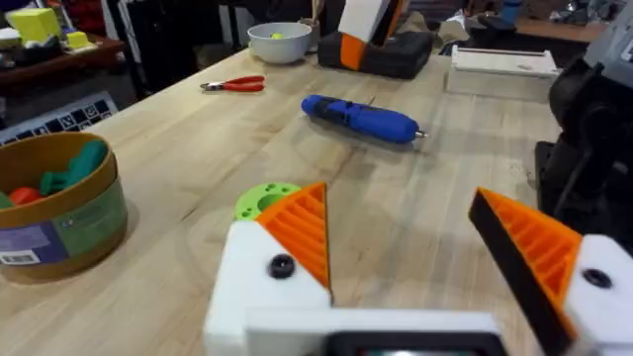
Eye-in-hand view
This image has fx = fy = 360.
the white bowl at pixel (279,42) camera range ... 804mm
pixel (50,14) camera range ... 1300mm
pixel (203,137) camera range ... 589mm
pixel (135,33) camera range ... 2499mm
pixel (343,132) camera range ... 593mm
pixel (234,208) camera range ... 411mm
